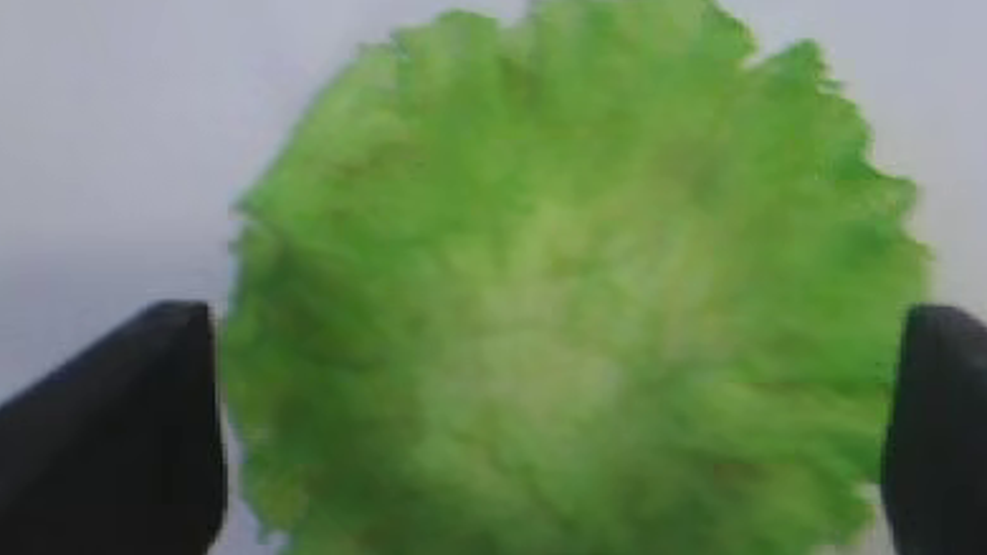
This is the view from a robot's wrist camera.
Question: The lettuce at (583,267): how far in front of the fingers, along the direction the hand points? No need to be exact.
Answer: 0.07 m

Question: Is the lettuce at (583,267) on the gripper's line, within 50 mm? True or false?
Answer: True

